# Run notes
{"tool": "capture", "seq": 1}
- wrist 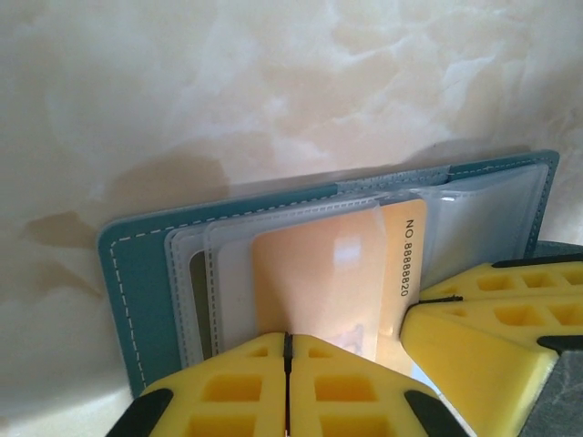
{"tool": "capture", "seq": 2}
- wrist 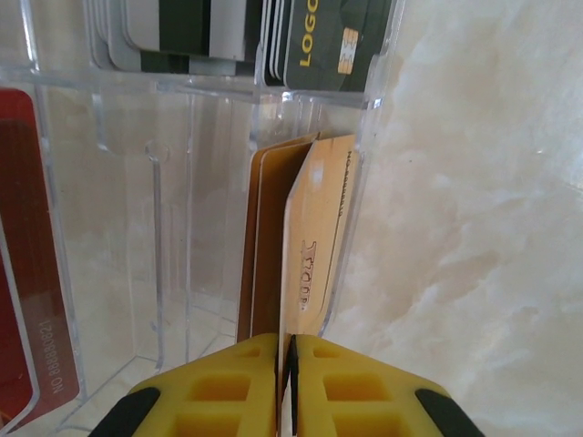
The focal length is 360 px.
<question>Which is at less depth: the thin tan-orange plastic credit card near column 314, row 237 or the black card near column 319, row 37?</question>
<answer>The black card, by the look of it.</answer>
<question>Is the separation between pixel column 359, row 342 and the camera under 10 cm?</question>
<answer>No.</answer>
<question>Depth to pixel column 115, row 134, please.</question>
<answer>15.1 cm, roughly.</answer>
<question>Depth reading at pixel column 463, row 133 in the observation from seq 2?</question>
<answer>It's 12.3 cm away.</answer>
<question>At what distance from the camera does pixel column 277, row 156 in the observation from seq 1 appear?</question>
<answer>8.6 cm or so.</answer>
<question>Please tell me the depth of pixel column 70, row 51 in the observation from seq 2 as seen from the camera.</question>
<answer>Depth: 14.1 cm.</answer>
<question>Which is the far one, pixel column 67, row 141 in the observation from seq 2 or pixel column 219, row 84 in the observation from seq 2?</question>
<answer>pixel column 67, row 141 in the observation from seq 2</answer>
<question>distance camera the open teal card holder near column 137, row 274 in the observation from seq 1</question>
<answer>About 7.7 cm from the camera.</answer>
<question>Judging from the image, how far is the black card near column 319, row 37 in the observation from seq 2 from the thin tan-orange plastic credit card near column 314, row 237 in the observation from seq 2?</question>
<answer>I get 5.6 cm.</answer>
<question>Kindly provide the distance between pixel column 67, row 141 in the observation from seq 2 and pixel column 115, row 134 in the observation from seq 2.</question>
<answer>They're about 2.5 cm apart.</answer>
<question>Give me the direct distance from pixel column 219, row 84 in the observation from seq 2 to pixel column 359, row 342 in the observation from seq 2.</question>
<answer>Around 12.6 cm.</answer>
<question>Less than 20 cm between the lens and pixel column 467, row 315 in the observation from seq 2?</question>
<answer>Yes.</answer>
